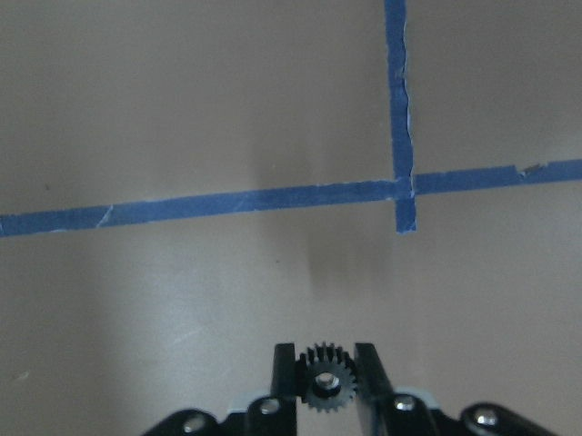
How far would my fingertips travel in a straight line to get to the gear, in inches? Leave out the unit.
0.7
